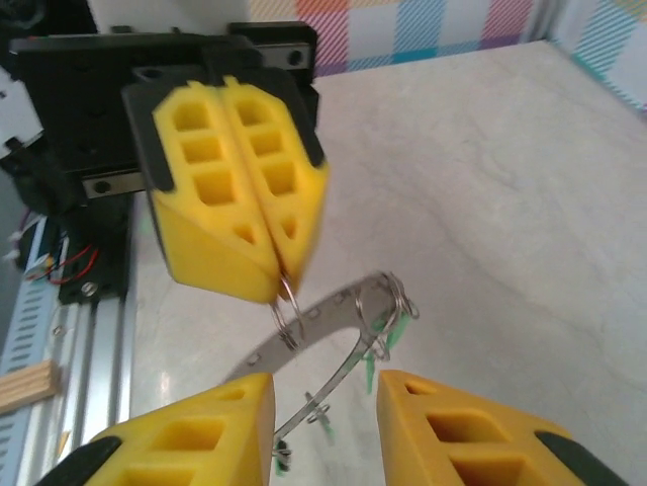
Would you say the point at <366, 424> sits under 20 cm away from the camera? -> No
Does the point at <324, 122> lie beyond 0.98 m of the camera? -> No
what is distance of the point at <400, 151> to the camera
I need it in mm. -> 545 mm
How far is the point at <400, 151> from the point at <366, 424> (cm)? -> 35.7 cm
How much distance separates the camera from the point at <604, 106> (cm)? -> 58.7 cm
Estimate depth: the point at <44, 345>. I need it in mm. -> 392 mm
